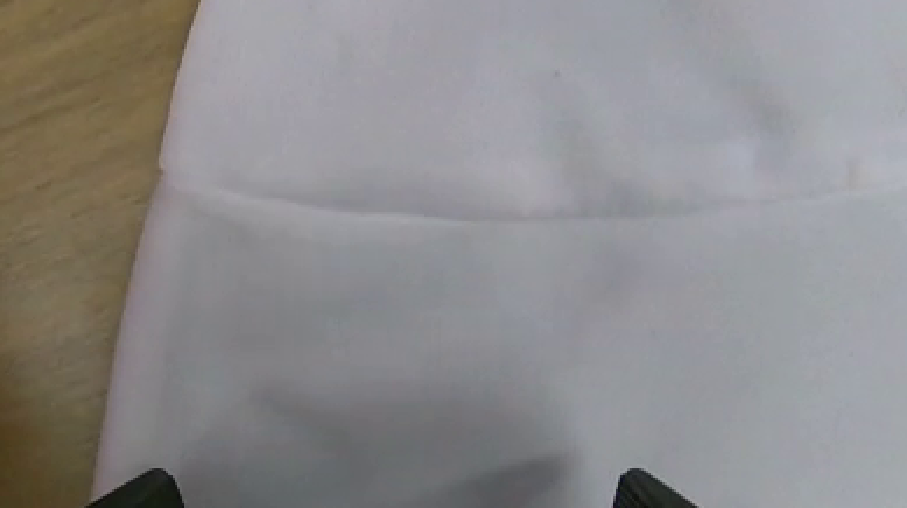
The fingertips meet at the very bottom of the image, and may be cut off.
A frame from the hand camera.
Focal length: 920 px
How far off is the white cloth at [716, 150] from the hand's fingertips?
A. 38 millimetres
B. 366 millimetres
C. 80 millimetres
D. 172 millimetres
C
